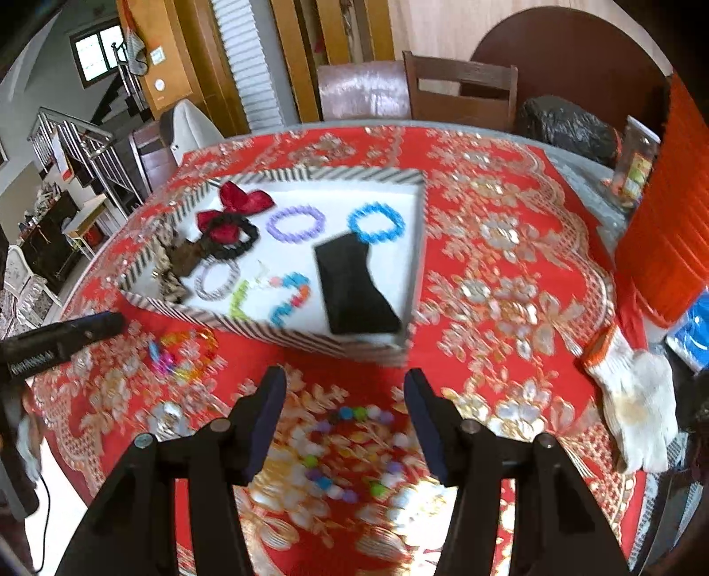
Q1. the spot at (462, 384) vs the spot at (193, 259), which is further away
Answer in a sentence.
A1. It's the spot at (193, 259).

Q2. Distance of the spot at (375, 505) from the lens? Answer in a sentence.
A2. I'd estimate 137 mm.

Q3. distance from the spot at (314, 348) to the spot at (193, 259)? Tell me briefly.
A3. Just about 193 mm.

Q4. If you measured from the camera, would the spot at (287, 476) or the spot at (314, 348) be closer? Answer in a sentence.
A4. The spot at (287, 476) sits closer.

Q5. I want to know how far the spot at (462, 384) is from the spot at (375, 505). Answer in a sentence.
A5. It's about 105 mm.

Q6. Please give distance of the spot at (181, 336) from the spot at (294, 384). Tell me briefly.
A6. Close to 135 mm.

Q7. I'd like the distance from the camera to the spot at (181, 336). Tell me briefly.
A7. Around 237 mm.

